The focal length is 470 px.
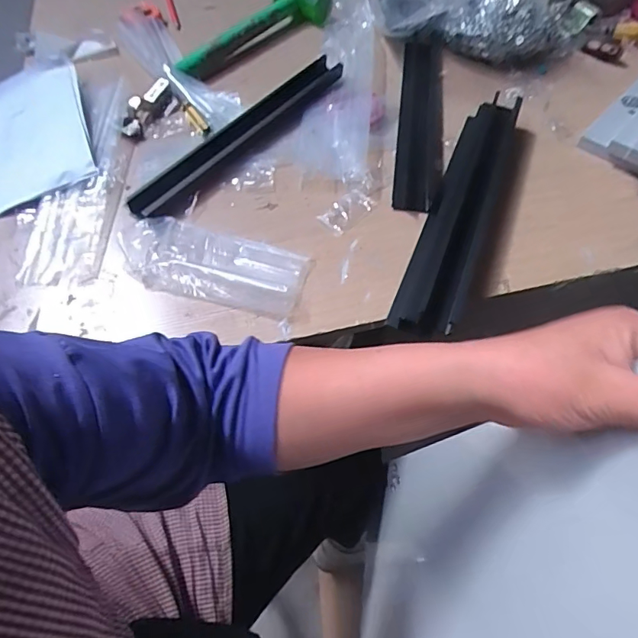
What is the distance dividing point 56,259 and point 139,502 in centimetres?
33.0

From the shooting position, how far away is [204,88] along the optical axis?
27.73 inches

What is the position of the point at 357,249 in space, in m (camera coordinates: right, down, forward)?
(0.045, -0.080, 0.545)

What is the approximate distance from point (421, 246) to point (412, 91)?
13.31 inches

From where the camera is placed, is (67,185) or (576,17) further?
(576,17)

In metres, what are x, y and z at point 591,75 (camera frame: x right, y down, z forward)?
(0.426, -0.380, 0.736)

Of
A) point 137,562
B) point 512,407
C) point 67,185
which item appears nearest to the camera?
point 512,407

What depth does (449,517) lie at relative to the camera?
42.6 cm

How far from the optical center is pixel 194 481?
33.4cm

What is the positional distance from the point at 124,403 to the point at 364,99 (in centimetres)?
59.4

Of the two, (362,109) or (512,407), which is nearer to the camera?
(512,407)

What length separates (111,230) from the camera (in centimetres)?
55.8

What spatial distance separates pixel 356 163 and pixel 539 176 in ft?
0.767

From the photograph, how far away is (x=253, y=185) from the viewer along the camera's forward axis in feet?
1.994

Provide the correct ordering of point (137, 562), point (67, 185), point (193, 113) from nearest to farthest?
point (137, 562), point (67, 185), point (193, 113)

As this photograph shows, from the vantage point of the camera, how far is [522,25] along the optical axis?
0.725 meters

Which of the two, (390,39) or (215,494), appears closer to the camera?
(215,494)

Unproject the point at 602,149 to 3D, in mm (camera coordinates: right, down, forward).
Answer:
(370, -221, 615)

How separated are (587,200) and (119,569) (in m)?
0.656

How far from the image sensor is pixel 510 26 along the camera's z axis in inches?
28.70

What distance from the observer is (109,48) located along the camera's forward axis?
2.568 feet

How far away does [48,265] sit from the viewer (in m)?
0.531

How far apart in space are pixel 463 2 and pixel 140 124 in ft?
1.722
